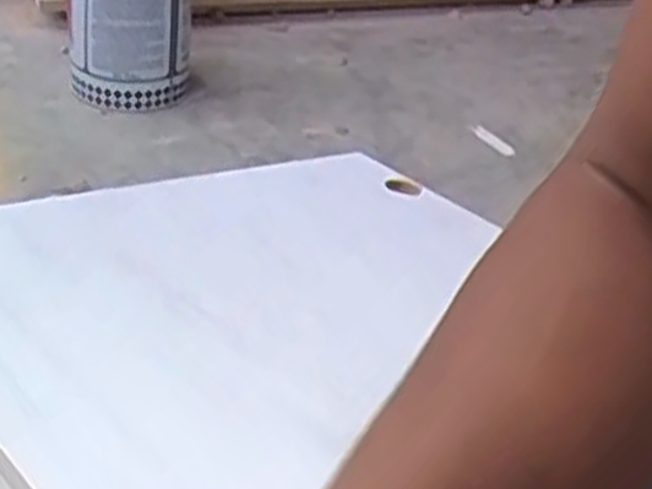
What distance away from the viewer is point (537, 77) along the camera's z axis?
1.522 meters

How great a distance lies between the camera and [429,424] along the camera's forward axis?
29.3cm

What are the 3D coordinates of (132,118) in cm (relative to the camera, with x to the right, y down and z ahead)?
(-25.6, -16.7, 127.1)

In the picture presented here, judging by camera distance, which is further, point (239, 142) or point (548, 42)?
point (548, 42)

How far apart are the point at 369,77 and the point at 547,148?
0.969 ft

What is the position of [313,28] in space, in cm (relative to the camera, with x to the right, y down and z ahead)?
(-2.3, -35.2, 161.1)

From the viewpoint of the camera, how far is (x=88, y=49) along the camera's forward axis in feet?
4.141

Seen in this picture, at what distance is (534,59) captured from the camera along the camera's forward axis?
1593 millimetres

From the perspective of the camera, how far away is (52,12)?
4.809 feet

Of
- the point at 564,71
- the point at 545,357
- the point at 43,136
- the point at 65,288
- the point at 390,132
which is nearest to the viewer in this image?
the point at 545,357

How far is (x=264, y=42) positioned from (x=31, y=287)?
1.014m

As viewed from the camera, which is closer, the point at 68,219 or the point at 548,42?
the point at 68,219

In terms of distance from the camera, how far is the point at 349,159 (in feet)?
2.961

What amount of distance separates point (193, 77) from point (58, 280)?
79.3 centimetres

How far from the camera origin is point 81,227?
671mm

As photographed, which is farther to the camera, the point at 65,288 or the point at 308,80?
the point at 308,80

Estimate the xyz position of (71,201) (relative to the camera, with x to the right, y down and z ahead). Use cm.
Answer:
(-18.9, -3.2, 70.3)

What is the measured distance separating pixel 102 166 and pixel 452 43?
2.292 ft

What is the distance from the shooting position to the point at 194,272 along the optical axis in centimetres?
64.6

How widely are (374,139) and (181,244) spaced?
0.666 metres

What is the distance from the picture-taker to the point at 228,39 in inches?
59.33

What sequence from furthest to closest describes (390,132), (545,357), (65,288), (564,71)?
(564,71) > (390,132) > (65,288) > (545,357)

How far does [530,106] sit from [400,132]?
0.749ft
